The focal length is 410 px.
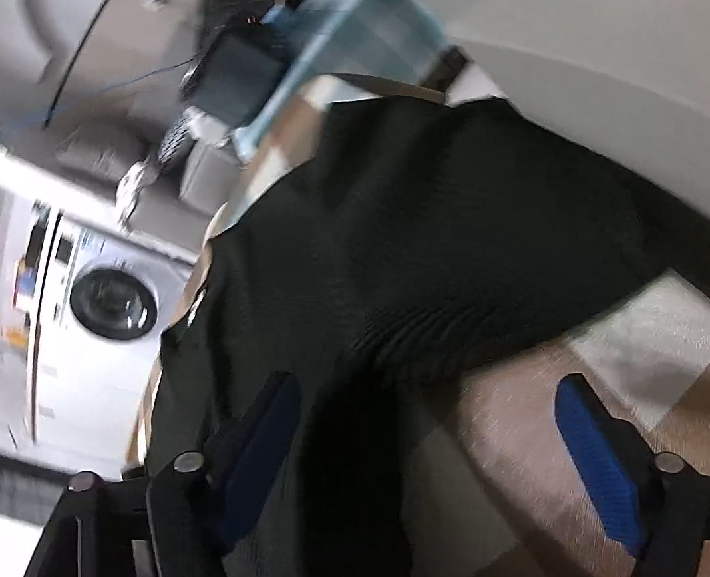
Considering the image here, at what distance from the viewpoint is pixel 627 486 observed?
0.059m

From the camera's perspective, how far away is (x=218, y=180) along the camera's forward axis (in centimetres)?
160.0

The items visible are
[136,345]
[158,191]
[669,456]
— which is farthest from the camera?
[136,345]

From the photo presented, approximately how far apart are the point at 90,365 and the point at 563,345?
2720 millimetres

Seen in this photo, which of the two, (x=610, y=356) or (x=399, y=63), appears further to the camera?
(x=399, y=63)

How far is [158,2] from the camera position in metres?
1.637

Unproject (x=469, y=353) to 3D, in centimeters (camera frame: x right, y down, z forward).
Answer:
(4.2, 2.4, 14.5)

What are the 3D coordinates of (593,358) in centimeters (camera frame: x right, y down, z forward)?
(7.2, 2.2, 10.8)

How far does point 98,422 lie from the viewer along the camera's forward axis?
7.879ft

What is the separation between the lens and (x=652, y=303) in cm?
9.6

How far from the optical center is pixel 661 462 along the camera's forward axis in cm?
6.1

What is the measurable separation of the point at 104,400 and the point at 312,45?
2.582 meters

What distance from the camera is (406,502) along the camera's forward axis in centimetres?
14.9

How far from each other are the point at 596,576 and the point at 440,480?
70 millimetres

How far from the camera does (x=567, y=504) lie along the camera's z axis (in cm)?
10.0

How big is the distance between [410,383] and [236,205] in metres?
0.374

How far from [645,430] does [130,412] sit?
302.5 cm

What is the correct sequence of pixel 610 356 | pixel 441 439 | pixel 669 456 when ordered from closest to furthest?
pixel 669 456 → pixel 610 356 → pixel 441 439

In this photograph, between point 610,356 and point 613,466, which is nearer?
point 613,466

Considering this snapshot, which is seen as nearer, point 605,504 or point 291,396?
point 605,504

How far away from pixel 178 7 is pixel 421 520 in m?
2.475

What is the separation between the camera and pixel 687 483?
0.054m

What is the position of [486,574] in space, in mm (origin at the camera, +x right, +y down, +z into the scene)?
(41, 101, 111)
